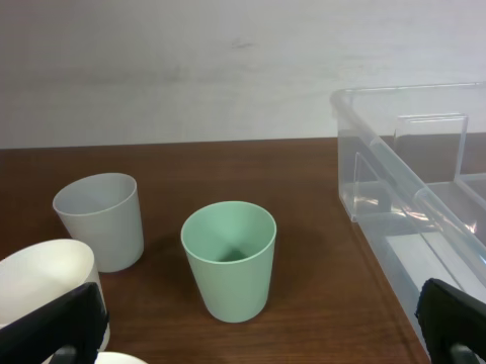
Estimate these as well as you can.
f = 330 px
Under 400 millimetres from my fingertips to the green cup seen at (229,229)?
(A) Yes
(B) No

(A)

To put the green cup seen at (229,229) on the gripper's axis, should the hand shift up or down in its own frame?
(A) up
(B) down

(B)

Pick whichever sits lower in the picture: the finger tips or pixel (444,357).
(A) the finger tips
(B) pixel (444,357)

(B)

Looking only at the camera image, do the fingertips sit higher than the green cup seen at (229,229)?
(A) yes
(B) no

(B)

